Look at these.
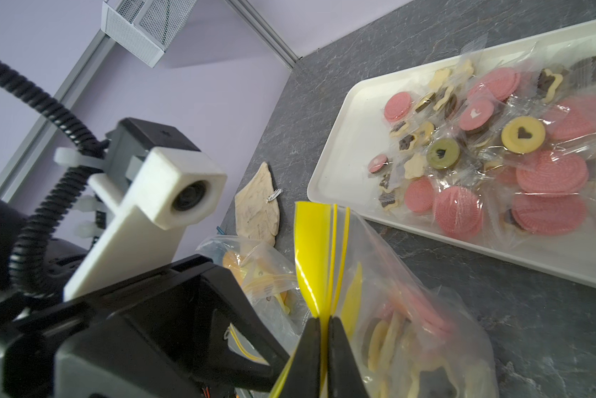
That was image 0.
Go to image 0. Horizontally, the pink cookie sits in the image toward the right.
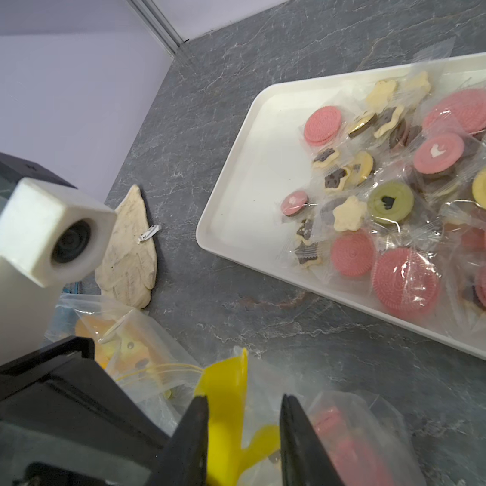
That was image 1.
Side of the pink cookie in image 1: right.
